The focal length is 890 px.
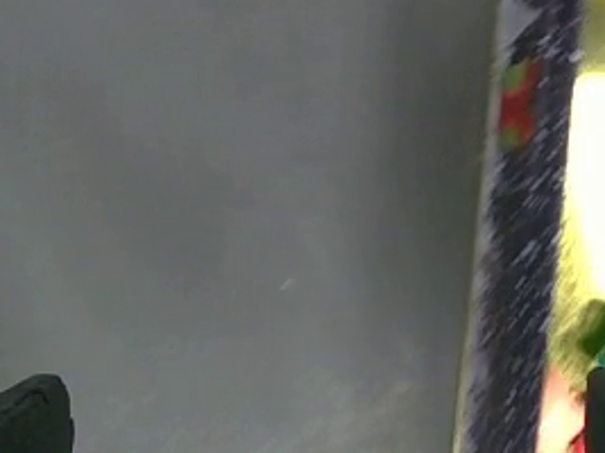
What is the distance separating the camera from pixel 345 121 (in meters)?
0.22

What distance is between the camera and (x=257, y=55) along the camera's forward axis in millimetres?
219

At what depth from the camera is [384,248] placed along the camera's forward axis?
22.6 centimetres

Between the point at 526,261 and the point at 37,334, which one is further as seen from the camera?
the point at 37,334

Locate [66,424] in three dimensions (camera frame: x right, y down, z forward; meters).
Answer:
(-0.040, 0.034, 0.149)

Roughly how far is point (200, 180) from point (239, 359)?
0.154 feet

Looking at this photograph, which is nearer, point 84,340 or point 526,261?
point 526,261

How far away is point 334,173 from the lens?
22.4 cm

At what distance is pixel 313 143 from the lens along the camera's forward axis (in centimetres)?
22.3

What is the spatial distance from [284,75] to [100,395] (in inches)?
3.69

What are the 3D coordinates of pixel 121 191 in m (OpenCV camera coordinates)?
(-0.045, -0.009, 0.221)

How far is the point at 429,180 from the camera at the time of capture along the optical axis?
0.23 meters

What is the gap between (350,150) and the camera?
0.22 meters

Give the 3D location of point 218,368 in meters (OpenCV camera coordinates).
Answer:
(-0.022, 0.037, 0.228)

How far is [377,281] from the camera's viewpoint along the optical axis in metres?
0.23

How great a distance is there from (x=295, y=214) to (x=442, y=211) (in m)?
0.04

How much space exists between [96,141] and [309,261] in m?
0.06

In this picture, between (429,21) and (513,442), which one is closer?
(513,442)

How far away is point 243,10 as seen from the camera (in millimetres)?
218

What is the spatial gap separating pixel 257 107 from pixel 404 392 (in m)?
0.08
